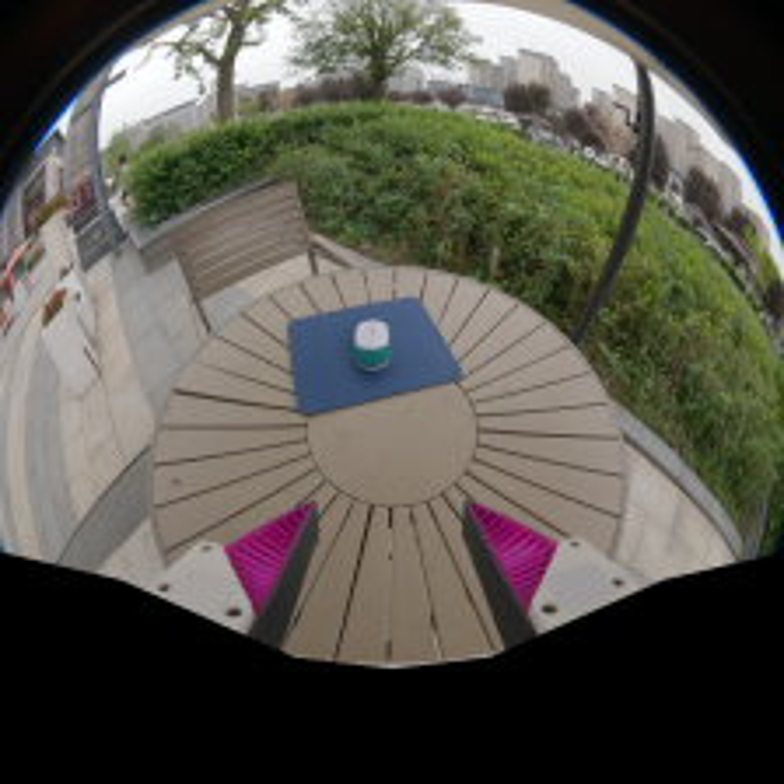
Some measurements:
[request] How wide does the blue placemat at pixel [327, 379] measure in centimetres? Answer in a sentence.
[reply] I'd say 25 cm.
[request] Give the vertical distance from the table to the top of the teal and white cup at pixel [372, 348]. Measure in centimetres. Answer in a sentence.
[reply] Its top is 4 cm up.
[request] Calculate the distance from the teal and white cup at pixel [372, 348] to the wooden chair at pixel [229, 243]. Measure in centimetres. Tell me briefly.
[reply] Roughly 76 cm.
